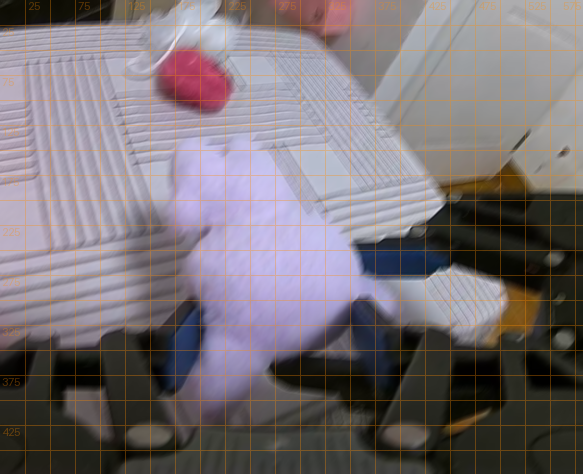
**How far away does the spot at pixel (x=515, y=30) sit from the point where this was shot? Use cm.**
93.9 cm

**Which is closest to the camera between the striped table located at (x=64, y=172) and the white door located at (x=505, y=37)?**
the striped table

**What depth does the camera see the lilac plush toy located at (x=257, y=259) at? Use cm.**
15.2 cm

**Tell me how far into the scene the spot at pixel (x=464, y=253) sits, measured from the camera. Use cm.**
17.9 cm

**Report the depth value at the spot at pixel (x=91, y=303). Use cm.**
22.5 cm

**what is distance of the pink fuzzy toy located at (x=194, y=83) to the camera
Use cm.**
32.3 cm

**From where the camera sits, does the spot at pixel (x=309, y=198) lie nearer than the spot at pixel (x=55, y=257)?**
no

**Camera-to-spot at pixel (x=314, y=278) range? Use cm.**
15.6 cm

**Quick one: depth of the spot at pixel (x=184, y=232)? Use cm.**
17.0 cm

